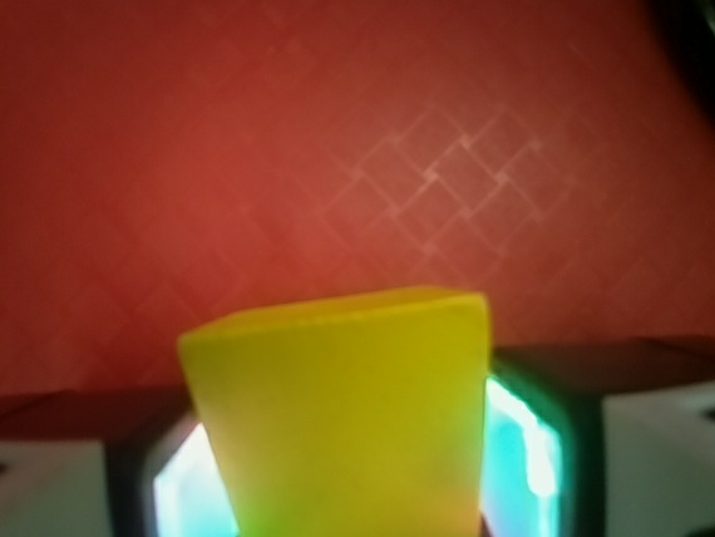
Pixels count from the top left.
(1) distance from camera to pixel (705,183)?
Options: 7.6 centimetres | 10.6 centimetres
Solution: 7.6 centimetres
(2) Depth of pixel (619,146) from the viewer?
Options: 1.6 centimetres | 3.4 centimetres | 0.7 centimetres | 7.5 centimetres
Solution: 7.5 centimetres
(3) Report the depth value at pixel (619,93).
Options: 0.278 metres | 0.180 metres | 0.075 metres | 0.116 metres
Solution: 0.075 metres
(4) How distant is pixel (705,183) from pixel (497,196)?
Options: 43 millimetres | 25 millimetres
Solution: 43 millimetres
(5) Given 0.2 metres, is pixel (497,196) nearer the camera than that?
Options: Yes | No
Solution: Yes
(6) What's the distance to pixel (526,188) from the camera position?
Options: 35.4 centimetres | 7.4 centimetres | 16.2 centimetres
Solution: 7.4 centimetres
